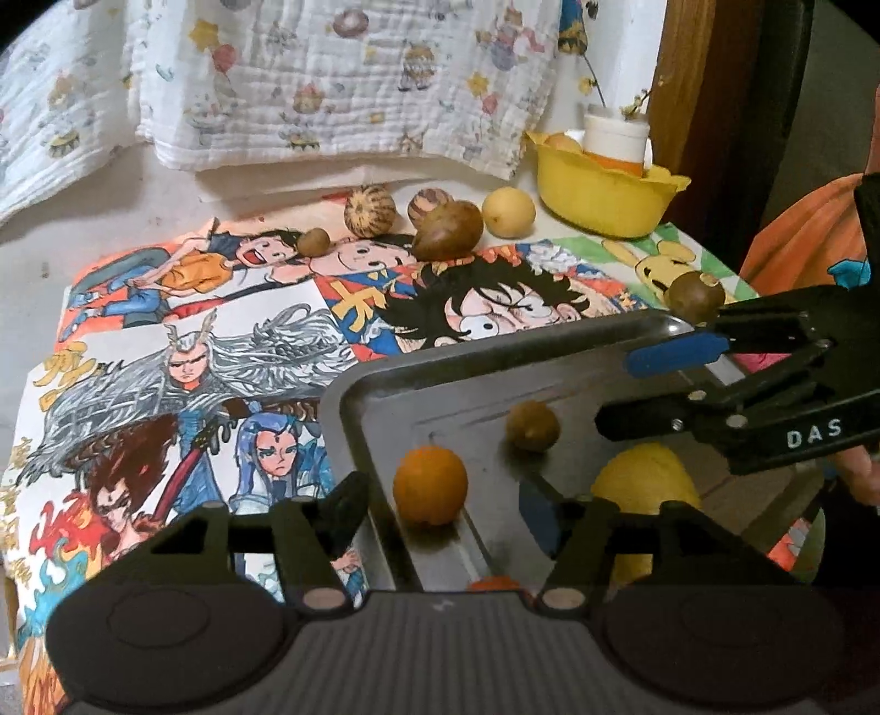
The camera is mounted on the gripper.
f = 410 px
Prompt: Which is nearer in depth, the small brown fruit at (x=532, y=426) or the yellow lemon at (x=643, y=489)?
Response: Looking at the small brown fruit at (x=532, y=426) and the yellow lemon at (x=643, y=489), the camera sits closer to the yellow lemon.

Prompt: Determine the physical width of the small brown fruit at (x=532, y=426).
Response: From the image, the width of the small brown fruit at (x=532, y=426) is estimated at 0.029 m.

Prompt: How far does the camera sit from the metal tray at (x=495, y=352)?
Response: The photo places the metal tray at (x=495, y=352) at a depth of 0.258 m.

